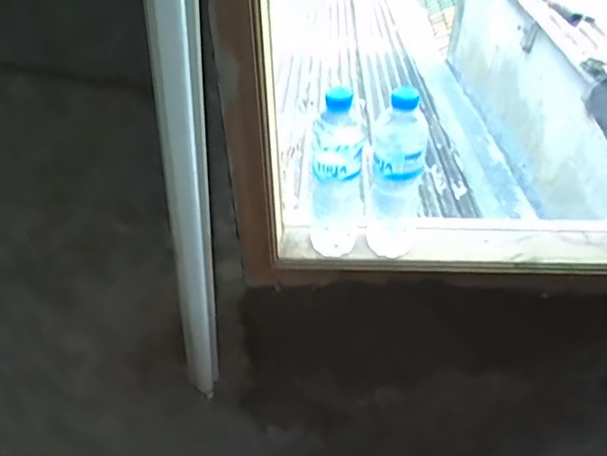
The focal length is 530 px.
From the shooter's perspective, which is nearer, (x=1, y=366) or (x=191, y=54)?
(x=191, y=54)

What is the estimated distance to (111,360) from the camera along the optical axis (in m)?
0.912

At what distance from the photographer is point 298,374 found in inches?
37.04

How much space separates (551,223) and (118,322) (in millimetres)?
664

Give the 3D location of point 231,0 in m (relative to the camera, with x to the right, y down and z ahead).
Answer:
(-0.066, -0.208, 0.486)

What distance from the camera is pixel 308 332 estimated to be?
0.855 m

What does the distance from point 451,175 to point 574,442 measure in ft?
4.707

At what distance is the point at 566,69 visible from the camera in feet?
5.424

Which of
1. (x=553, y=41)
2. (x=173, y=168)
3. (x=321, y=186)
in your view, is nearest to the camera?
(x=173, y=168)

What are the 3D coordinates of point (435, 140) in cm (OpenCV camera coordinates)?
(62.0, -41.3, 250.1)

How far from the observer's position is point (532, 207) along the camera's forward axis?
194.4 cm

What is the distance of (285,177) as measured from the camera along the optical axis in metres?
0.708

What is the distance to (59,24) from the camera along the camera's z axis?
0.506m

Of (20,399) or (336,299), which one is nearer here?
(336,299)

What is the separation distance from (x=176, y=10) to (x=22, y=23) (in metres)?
0.177

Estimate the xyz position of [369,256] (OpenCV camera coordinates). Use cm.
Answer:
(9.0, 3.8, 72.1)

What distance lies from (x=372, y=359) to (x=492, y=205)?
4.689 ft

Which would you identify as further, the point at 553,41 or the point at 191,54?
the point at 553,41

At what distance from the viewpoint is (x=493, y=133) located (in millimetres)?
2275

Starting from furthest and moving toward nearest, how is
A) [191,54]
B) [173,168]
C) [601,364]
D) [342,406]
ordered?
[342,406]
[601,364]
[173,168]
[191,54]

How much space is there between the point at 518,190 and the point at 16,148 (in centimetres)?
182.3

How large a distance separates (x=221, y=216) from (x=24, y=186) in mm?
238

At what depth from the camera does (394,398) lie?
94.3 cm
